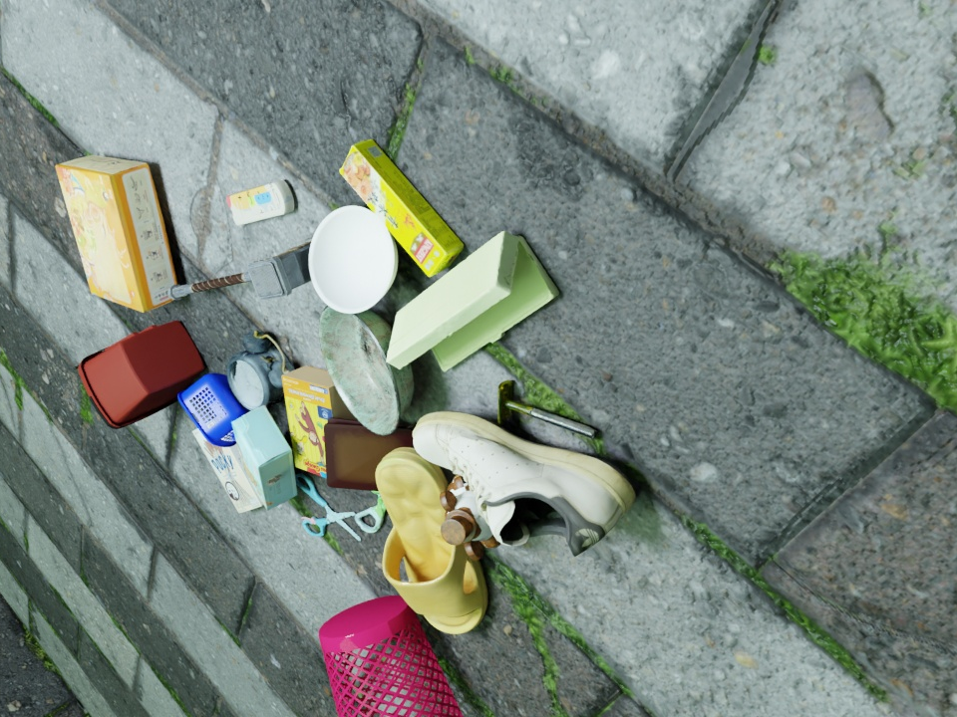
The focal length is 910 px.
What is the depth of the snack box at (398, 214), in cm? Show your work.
Edges: (350, 149), (450, 266)
Actual span across the line of sight ≈ 15.1 cm
Span in pixels = √((450 − 350)² + (266 − 149)²) = 154 px
Depth = focal length × actual span ÷ span in pixels = 910 × 15.1 ÷ 154 = 89.2 cm
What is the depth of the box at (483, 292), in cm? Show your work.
Edges: (388, 364), (537, 257)
Actual span across the line of sight ≈ 17.6 cm
Span in pixels = √((537 − 388)² + (364 − 257)²) = 183 px
Depth = focal length × actual span ÷ span in pixels = 910 × 17.6 ÷ 183 = 87.5 cm
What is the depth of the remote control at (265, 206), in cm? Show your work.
Edges: (230, 212), (293, 194)
Actual span across the line of sight ≈ 7.7 cm
Span in pixels = √((293 − 230)² + (212 − 194)²) = 66 px
Depth = focal length × actual span ÷ span in pixels = 910 × 7.7 ÷ 66 = 106.2 cm
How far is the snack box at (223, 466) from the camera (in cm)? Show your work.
Edges: (198, 430), (245, 512)
Actual span across the line of sight ≈ 14.5 cm
Span in pixels = √((245 − 198)² + (512 − 430)²) = 95 px
Depth = focal length × actual span ÷ span in pixels = 910 × 14.5 ÷ 95 = 138.9 cm
